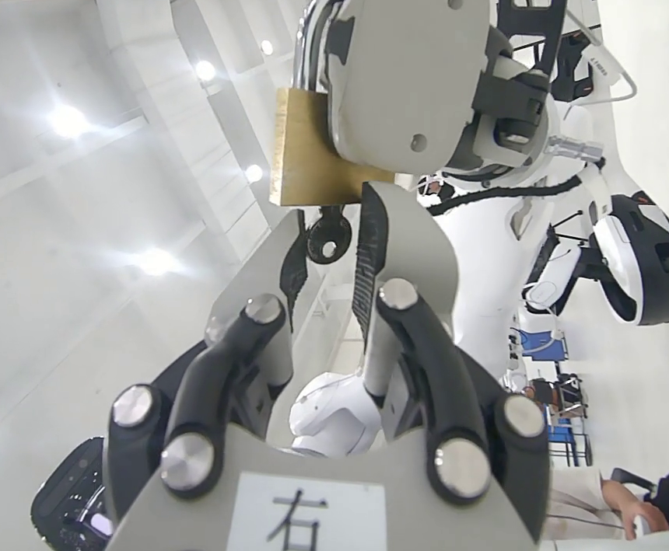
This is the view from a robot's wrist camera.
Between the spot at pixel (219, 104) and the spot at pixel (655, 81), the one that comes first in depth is the spot at pixel (655, 81).
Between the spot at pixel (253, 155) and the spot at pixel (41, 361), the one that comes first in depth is the spot at pixel (41, 361).
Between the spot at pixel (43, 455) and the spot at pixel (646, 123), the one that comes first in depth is the spot at pixel (646, 123).
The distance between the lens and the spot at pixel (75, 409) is 373 cm.
